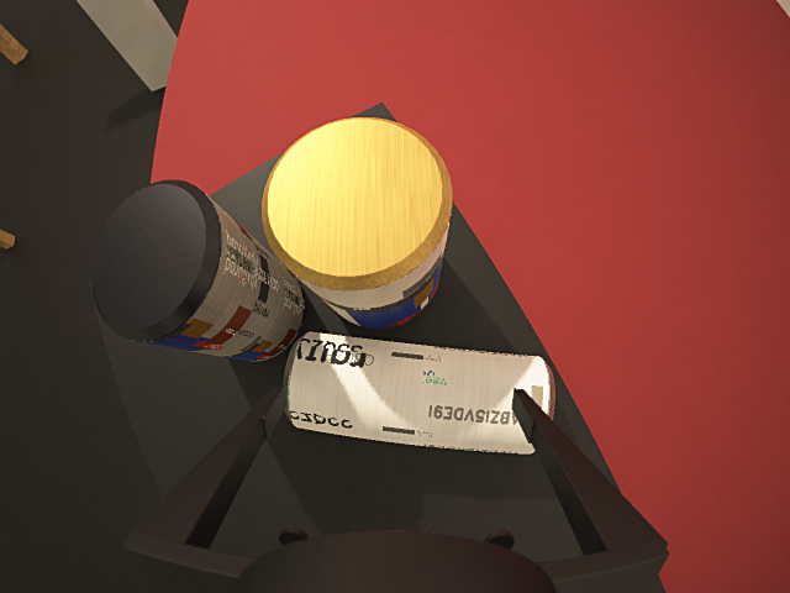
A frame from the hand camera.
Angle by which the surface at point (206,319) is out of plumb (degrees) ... 0
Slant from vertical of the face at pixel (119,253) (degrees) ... 90
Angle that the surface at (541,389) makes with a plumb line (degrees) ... 71
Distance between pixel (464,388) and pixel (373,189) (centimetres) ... 10
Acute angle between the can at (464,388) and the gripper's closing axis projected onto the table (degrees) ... 6
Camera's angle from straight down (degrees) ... 13
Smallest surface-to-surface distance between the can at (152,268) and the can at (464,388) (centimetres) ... 1
